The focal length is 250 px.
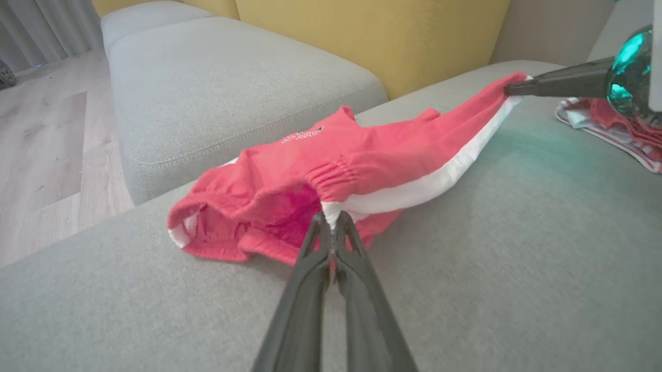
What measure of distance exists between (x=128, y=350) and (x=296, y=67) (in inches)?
22.12

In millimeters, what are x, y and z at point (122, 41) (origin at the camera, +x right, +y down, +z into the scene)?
(-817, -615, 945)

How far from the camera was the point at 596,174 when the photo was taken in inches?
9.59

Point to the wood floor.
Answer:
(41, 155)

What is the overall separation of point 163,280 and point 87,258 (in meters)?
0.095

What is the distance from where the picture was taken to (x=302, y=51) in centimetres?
65.4

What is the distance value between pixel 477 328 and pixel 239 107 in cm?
46.6

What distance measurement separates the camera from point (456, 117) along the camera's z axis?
0.864 ft

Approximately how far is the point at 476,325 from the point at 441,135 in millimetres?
174

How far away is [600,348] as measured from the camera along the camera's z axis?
0.477ft

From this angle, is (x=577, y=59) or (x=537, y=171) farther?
(x=577, y=59)

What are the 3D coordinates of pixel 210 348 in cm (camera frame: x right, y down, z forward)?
(-7.7, 9.7, 15.8)

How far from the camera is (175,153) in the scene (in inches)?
15.64

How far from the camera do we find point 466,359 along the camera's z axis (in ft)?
0.478

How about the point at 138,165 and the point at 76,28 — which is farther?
the point at 76,28

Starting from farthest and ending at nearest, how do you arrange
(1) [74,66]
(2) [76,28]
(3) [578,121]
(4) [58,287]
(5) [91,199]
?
(2) [76,28], (1) [74,66], (5) [91,199], (3) [578,121], (4) [58,287]

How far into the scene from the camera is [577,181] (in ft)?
0.778

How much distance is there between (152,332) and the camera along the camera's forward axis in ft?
0.550
